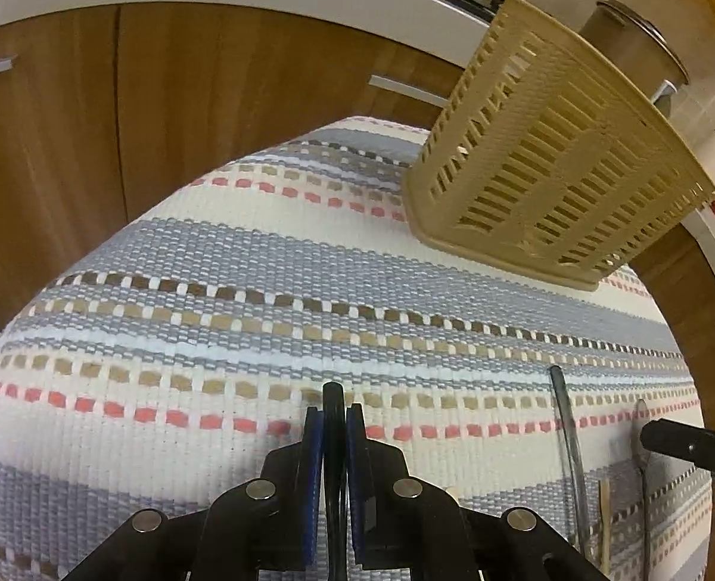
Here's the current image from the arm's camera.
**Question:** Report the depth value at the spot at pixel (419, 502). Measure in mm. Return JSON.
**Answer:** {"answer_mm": 70}

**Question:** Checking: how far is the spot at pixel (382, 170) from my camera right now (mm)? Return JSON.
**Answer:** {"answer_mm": 236}

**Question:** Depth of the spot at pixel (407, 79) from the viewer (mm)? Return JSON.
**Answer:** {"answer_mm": 297}

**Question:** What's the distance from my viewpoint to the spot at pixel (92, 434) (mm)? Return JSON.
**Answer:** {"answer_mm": 101}

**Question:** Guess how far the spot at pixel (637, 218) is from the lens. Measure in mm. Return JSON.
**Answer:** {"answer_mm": 185}

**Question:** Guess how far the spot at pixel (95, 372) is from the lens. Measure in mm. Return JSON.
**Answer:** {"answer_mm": 113}

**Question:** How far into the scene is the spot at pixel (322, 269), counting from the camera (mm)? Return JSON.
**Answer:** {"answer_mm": 175}

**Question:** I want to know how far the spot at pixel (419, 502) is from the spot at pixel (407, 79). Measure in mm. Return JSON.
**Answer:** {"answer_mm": 333}

